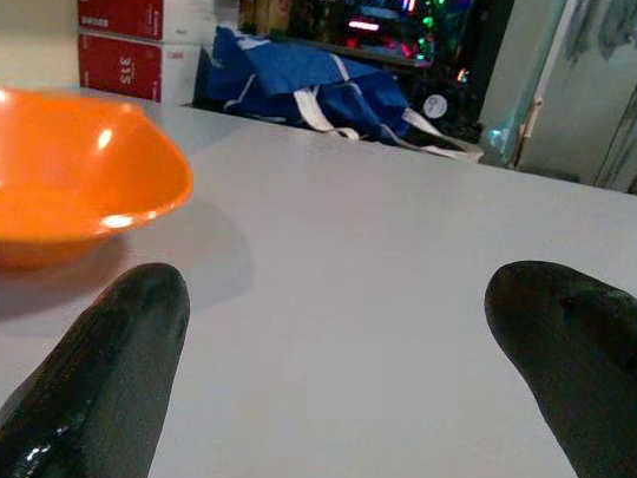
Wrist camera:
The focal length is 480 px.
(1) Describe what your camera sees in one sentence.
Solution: Two dark gripper fingers reach over a pale tabletop with a shiny orange bowl on the left, and a blue bag with white straps, red and white boxes and some coloured lights in the background.
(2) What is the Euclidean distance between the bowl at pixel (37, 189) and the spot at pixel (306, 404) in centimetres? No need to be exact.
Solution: 24 centimeters
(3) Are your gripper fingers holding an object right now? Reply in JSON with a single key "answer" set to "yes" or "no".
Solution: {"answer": "no"}
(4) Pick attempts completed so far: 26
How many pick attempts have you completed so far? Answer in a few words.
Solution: 26 pick attempts
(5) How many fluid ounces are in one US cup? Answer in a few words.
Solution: 8 fluid ounces
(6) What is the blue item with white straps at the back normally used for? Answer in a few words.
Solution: Carrying things
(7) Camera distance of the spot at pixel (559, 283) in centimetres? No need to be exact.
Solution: 8 centimeters
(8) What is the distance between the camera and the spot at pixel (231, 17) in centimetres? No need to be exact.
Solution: 95 centimeters
